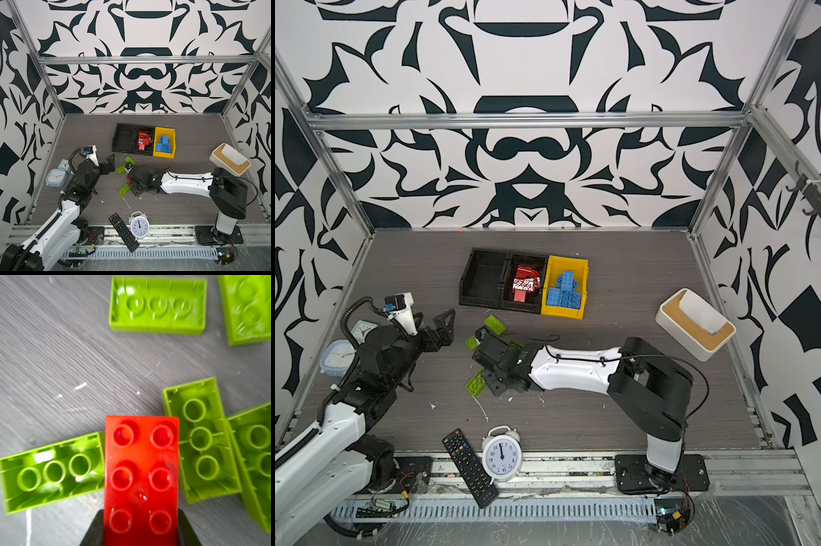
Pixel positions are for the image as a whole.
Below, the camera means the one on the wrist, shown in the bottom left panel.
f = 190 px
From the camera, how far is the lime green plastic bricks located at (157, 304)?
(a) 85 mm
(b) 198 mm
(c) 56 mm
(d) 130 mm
d
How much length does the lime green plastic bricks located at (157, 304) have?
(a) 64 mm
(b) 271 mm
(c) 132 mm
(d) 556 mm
a
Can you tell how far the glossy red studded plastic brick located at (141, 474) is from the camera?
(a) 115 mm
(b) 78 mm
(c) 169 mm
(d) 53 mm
b
